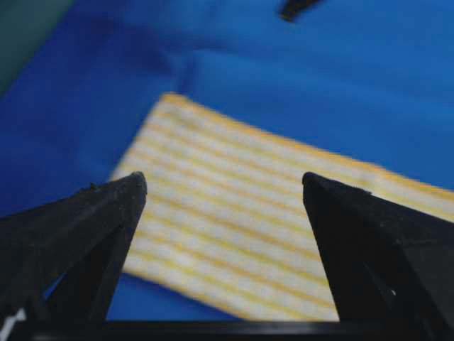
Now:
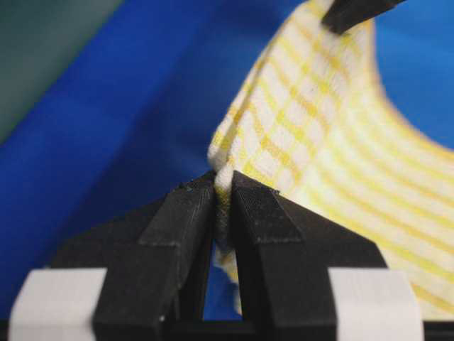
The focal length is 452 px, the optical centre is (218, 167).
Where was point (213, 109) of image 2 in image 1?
[120, 126]
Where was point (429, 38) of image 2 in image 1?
[285, 60]
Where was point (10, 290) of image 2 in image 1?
out of view
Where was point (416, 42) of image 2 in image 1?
[275, 64]
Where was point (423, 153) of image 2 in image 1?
[276, 145]
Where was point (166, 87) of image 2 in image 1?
[82, 112]
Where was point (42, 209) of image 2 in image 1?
out of view
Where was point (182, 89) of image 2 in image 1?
[95, 114]
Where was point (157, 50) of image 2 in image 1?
[74, 85]
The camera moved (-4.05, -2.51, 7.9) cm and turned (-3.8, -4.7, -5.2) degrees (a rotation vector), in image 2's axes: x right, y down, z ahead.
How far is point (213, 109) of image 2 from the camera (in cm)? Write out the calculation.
Match in image 1: (120, 126)
Lens distortion: small
Corrected for the turn = (120, 126) rotated by (3.8, 4.7, 5.2) degrees = (163, 89)
Parallax in x = 163 - 213 = -50 px
Pixels from centre = 163 - 218 = -55 px
Depth = (focal length * move right - pixels from centre * move ahead) / parallax = (452 * (-4.05) - (-55) * 7.9) / (-50) = (-1830.6 - (-434.5)) / (-50) = -1396.1 / (-50) = 27.9 cm
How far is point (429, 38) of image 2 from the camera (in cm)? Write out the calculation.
Match in image 1: (285, 60)
Lens distortion: small
Corrected for the turn = (285, 60) rotated by (3.8, 4.7, 5.2) degrees = (336, 34)
Parallax in x = 336 - 429 = -93 px
Pixels from centre = 336 - 218 = 118 px
Depth = (focal length * move right - pixels from centre * move ahead) / parallax = (452 * (-4.05) - 118 * 7.9) / (-93) = (-1830.6 - 932.2) / (-93) = -2762.8 / (-93) = 29.7 cm
